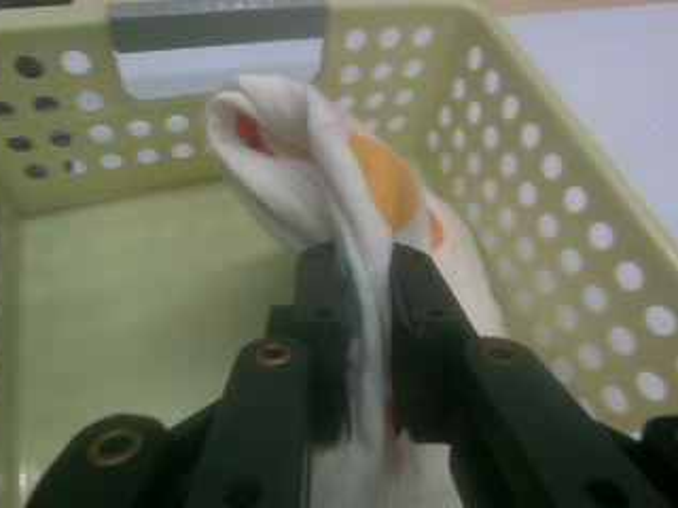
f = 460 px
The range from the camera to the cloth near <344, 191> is 99 millimetres.
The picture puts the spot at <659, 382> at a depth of 140 millimetres.
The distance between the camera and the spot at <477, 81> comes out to 192 millimetres.
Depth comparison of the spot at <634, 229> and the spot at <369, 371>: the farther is the spot at <634, 229>.
